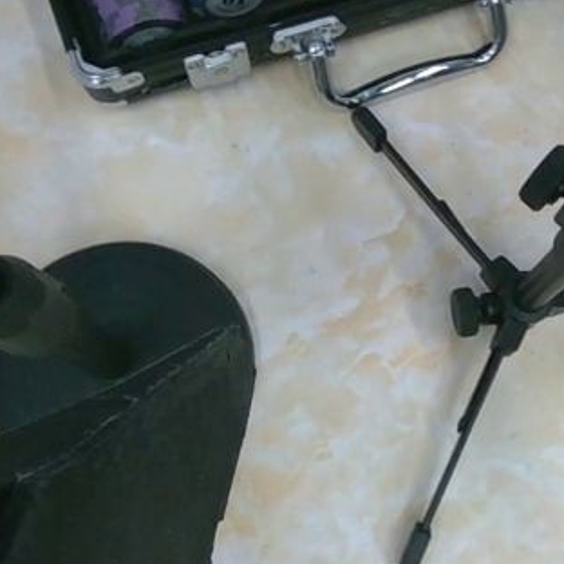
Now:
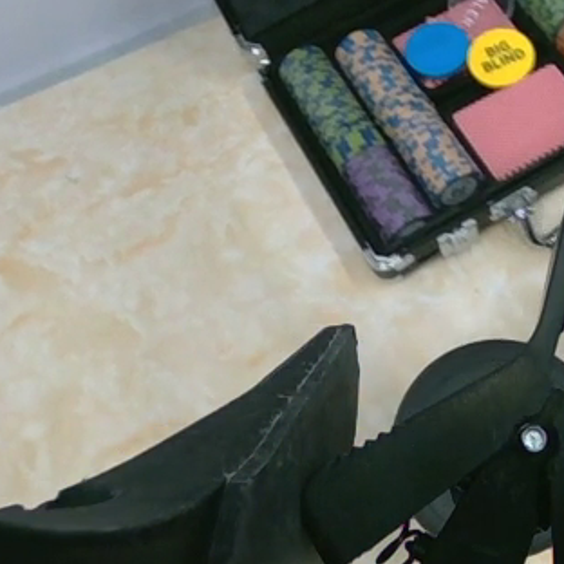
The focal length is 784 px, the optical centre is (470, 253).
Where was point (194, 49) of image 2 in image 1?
out of view
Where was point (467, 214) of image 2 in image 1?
[236, 33]
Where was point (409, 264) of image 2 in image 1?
[137, 88]
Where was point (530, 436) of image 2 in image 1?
moved
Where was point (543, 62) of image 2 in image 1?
out of view
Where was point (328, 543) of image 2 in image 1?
on the gripper
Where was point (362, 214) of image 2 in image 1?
out of view
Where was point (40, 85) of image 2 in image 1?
out of view
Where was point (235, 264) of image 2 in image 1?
out of view
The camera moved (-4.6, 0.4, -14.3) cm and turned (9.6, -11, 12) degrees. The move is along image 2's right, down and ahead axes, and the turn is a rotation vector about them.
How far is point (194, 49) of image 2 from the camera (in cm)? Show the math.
Match in image 1: out of view, so can't triangulate
Depth ≈ 65.5 cm
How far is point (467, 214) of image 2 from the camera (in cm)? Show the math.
Match in image 1: (236, 33)
Lens distortion: small
Corrected for the turn = (236, 33) rotated by (-9.6, 11, -12) degrees = (372, 209)
Parallax in x = 372 - 467 = -95 px
Pixels from centre = 372 - 470 = -98 px
Depth = (focal length · move right - pixels from centre · move ahead) / parallax = (784 · (-4.6) - (-98) · (-14.3)) / (-95) = (-3606.4 - 1401.4) / (-95) = -5007.8 / (-95) = 52.7 cm
